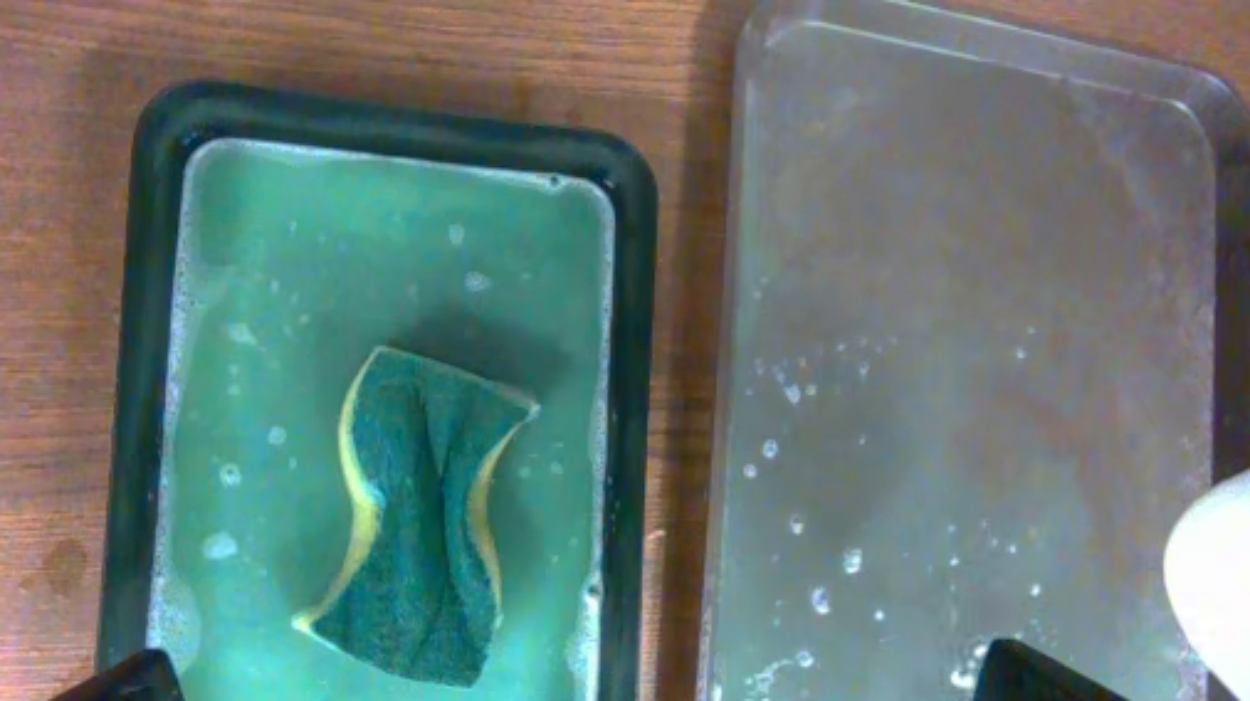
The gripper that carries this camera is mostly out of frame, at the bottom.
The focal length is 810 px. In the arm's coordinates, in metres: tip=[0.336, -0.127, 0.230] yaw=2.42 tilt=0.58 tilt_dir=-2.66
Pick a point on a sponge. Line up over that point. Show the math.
Sponge: at (421, 517)
Spot straight below the gripper: (453, 539)
Offset right in the picture ≈ -0.013 m
Offset up in the picture ≈ 0.009 m
Picture right, in the arm's axes = (cos(yaw), sin(yaw)) = (cos(2.42), sin(2.42)) = (-0.751, 0.661)
Picture up, in the arm's axes = (-sin(yaw), cos(yaw)) = (-0.661, -0.751)
Move = offset right · picture right + offset up · picture up = -0.013 · (-0.751, 0.661) + 0.009 · (-0.661, -0.751) = (0.004, -0.015) m
New position = tip + move = (0.336, -0.127) + (0.004, -0.015) = (0.340, -0.142) m
Distance to move = √(0.004² + (-0.015)²) = 0.016 m
Lined up already (within 0.02 m)? 0.016 < 0.02, so yes
